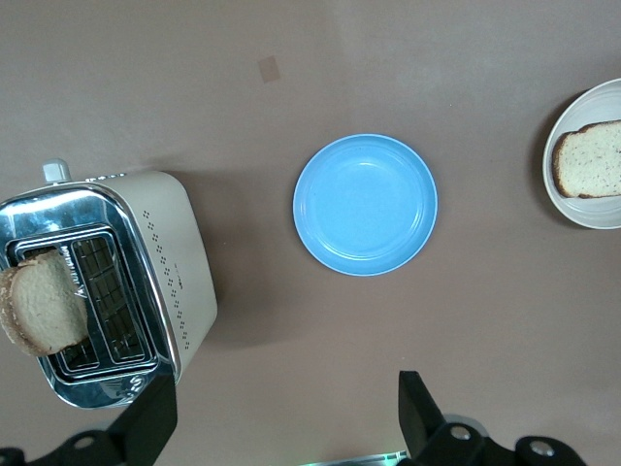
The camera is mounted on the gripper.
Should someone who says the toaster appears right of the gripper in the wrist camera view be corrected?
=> yes
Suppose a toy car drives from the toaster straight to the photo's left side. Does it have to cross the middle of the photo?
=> no
